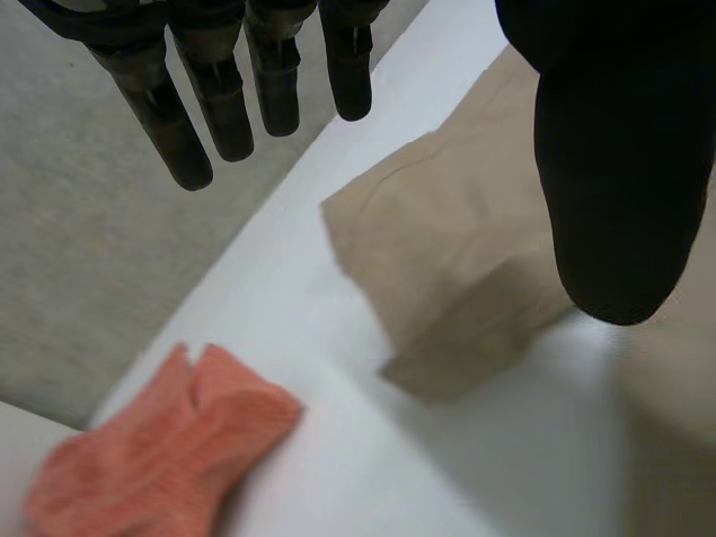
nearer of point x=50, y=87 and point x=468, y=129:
Point x=468, y=129.
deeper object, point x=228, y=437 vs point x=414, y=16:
Point x=414, y=16.
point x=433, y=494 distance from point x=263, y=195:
596 mm.
